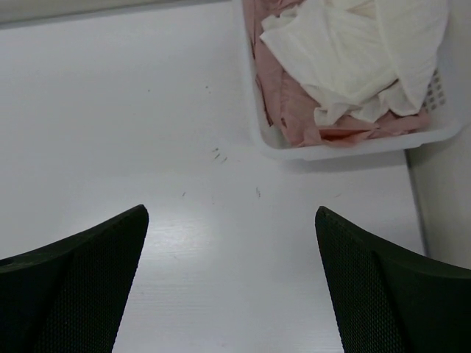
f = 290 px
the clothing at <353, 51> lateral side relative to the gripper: right
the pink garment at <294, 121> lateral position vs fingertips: right 7.5cm
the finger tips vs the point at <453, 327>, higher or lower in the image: higher
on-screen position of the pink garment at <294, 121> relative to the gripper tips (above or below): above
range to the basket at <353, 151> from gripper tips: 24.8cm
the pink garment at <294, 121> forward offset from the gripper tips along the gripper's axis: 22.3cm
